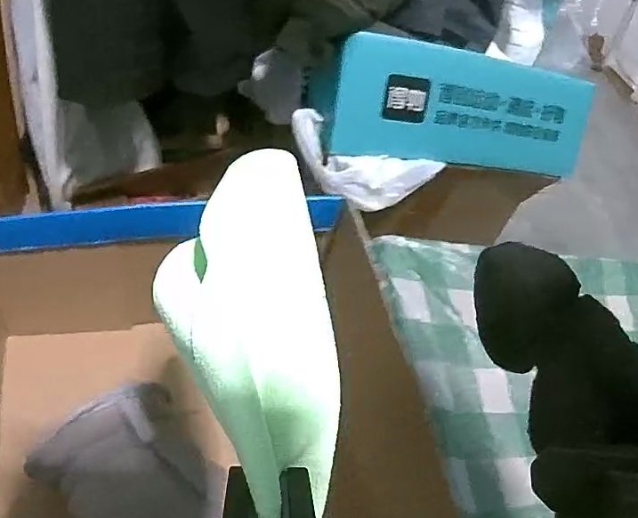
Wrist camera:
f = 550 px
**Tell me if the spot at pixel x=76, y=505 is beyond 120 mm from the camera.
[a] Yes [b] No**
a

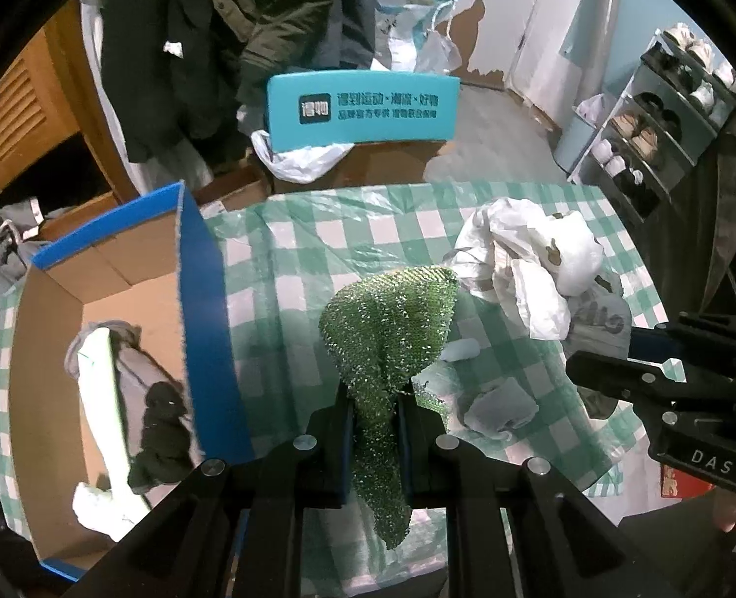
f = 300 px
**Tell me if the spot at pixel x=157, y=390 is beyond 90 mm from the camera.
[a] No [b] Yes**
b

